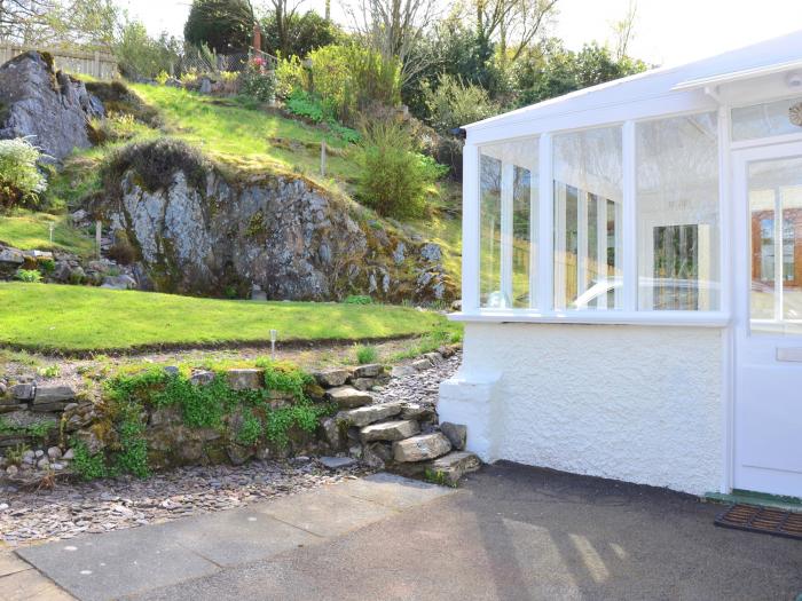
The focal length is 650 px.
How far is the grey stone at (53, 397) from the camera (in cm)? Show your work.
Opposite edges: (33, 398), (76, 394)
Actual size ≈ 33.5 cm
Size in the image = √((76 − 33)² + (398 − 394)²) = 43 px
Depth = focal length × actual size ÷ size in the image = 650 × 33.5 ÷ 43 = 506.4 cm
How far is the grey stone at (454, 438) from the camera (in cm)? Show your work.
Opposite edges: (454, 423), (454, 449)
Actual size ≈ 24.2 cm
Size in the image = 449 − 423 = 26 px
Depth = focal length × actual size ÷ size in the image = 650 × 24.2 ÷ 26 = 605.0 cm
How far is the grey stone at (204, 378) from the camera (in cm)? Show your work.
Opposite edges: (190, 377), (215, 377)
Actual size ≈ 21.3 cm
Size in the image = 215 − 190 = 25 px
Depth = focal length × actual size ÷ size in the image = 650 × 21.3 ÷ 25 = 553.8 cm
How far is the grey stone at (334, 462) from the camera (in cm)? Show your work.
Opposite edges: (318, 462), (355, 462)
Actual size ≈ 33.1 cm
Size in the image = 355 − 318 = 37 px
Depth = focal length × actual size ÷ size in the image = 650 × 33.1 ÷ 37 = 581.5 cm
